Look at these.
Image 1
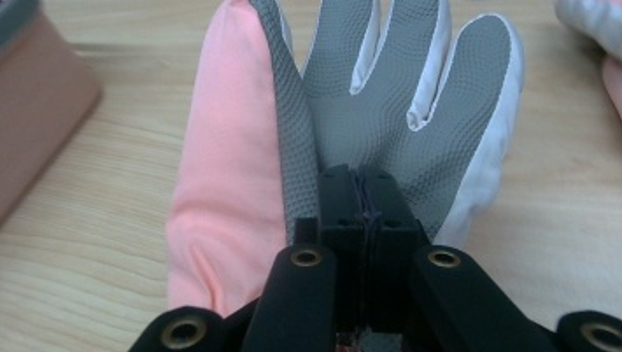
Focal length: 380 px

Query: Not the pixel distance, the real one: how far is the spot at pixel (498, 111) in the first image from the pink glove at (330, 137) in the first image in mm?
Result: 60
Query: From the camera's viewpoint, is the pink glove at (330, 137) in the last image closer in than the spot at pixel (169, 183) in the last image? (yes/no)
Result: yes
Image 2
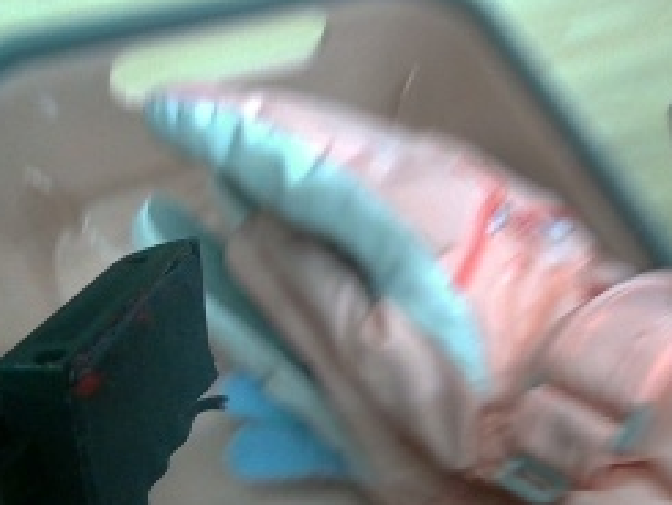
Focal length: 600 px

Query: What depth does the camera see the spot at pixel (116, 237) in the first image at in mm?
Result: 228
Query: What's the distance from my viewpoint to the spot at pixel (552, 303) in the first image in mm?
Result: 154
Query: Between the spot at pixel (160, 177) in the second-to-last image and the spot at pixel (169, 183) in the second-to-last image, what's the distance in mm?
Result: 9
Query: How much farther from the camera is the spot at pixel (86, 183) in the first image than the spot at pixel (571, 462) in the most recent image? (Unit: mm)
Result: 128
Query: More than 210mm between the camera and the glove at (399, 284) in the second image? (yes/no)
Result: no
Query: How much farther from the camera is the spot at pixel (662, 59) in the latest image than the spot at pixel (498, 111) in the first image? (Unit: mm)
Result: 249
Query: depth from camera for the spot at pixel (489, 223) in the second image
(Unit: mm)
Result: 147
